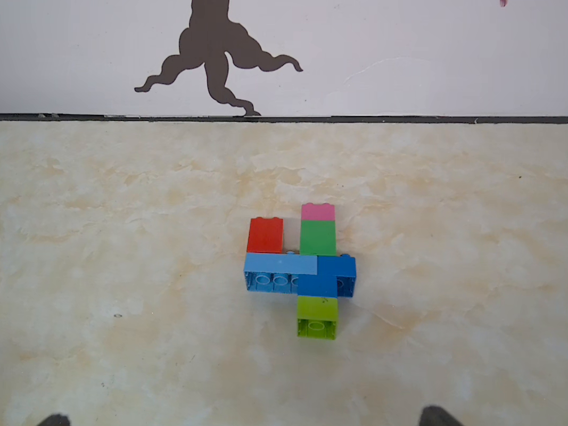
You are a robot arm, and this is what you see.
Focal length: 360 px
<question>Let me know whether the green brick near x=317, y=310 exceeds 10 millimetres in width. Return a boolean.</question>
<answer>True</answer>
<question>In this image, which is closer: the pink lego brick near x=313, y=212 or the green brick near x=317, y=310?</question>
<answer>green brick</answer>
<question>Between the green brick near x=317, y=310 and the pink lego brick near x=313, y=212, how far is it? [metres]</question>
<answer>0.099</answer>
